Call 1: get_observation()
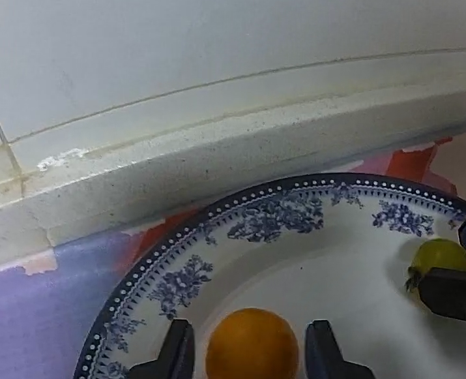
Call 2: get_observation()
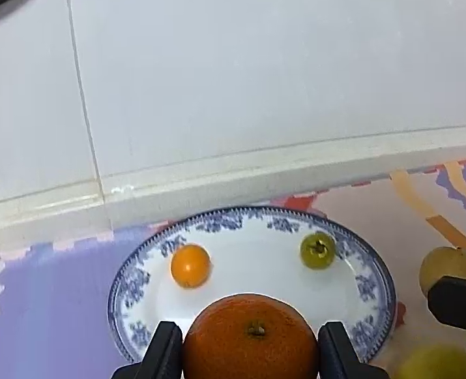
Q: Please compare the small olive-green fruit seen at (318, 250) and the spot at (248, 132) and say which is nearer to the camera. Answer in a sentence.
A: Looking at the small olive-green fruit seen at (318, 250) and the spot at (248, 132), the camera sits closer to the small olive-green fruit seen at (318, 250).
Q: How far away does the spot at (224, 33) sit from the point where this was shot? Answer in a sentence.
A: The spot at (224, 33) lies at roughly 33.6 cm from the camera.
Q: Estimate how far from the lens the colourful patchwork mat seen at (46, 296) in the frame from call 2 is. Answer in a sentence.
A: The depth of the colourful patchwork mat seen at (46, 296) in the frame from call 2 is 30.9 cm.
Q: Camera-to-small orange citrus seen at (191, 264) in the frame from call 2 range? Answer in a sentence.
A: Along the camera's viewing axis, the small orange citrus seen at (191, 264) in the frame from call 2 is 30.7 cm out.
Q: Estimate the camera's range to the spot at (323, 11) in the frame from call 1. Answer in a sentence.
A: The range from the camera to the spot at (323, 11) in the frame from call 1 is 16.1 cm.
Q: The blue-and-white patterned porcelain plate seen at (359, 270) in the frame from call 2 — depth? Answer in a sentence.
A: Measured from the camera, the blue-and-white patterned porcelain plate seen at (359, 270) in the frame from call 2 is 30.8 cm away.
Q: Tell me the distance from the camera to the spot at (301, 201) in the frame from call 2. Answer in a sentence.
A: The estimated depth of the spot at (301, 201) in the frame from call 2 from the camera is 40.4 cm.
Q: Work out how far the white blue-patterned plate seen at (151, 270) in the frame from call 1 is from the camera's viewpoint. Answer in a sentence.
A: The camera's distance to the white blue-patterned plate seen at (151, 270) in the frame from call 1 comes out to 15.9 cm.
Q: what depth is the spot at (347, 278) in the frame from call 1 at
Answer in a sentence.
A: From where the picture was taken, the spot at (347, 278) in the frame from call 1 is about 16.1 cm away.
